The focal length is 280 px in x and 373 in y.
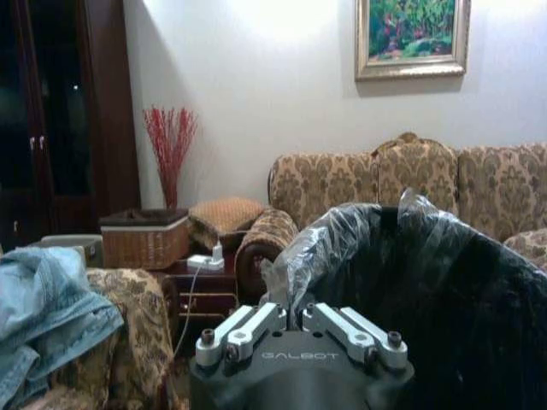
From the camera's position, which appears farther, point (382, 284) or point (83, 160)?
point (83, 160)

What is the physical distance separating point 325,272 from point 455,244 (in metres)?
0.125

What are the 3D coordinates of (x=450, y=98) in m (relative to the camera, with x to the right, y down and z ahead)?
(1.267, -0.585, 2.022)

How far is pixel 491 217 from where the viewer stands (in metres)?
1.730

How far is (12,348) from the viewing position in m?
0.691

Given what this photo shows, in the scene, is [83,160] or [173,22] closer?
[83,160]

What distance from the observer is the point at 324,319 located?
147 mm

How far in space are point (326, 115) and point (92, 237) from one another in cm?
171.6

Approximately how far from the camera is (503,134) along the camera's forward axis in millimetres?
2014

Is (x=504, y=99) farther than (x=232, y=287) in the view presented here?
Yes

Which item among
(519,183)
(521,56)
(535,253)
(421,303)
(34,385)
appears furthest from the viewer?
(521,56)

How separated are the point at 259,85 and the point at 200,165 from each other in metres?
0.656

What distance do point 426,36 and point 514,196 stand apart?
39.55 inches

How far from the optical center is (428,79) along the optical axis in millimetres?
2023

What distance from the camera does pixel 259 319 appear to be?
0.471 ft

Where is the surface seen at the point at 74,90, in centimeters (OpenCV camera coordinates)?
(-134.7, -57.2, 183.0)

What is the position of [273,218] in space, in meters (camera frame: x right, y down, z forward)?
(-0.028, 0.058, 1.683)

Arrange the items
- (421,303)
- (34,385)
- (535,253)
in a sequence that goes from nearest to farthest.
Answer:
(421,303) → (34,385) → (535,253)

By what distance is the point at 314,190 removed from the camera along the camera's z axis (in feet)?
6.077

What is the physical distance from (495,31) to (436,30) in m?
0.393

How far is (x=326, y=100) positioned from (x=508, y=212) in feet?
4.264

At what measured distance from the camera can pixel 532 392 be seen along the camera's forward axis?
8.19 inches

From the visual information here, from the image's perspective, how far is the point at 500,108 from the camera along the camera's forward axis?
1998mm
